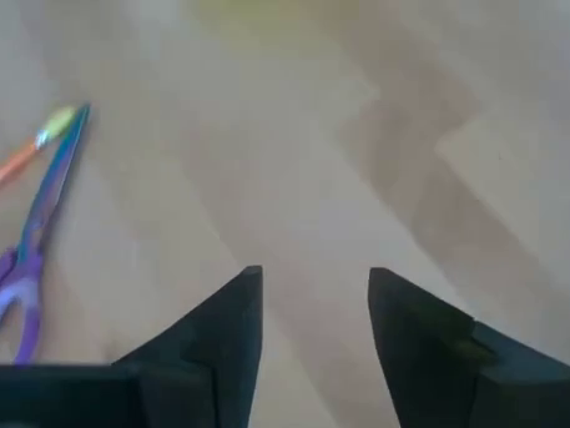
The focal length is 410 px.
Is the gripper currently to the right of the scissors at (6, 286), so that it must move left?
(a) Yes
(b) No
a
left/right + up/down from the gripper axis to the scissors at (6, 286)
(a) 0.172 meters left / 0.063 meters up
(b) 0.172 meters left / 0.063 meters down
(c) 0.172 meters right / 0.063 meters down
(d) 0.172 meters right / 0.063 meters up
b
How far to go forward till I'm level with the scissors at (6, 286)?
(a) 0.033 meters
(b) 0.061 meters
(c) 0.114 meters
c
